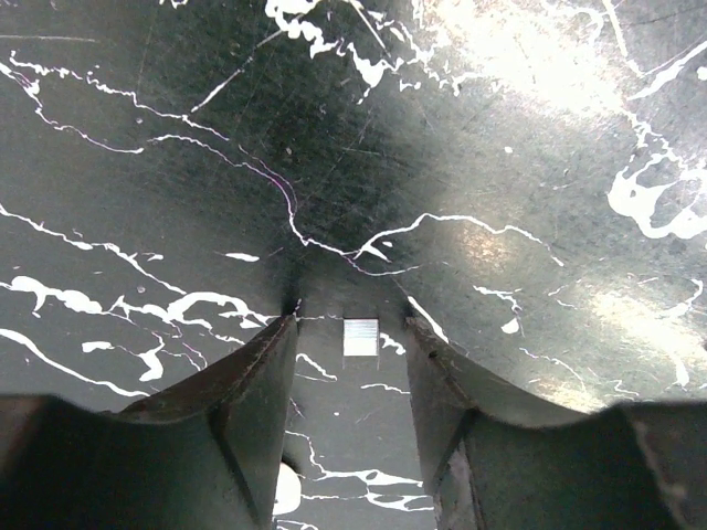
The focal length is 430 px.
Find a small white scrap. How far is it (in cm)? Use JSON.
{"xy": [359, 330], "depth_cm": 15.2}
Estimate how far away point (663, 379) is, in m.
0.166
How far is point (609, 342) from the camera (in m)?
0.157
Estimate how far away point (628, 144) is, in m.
0.120
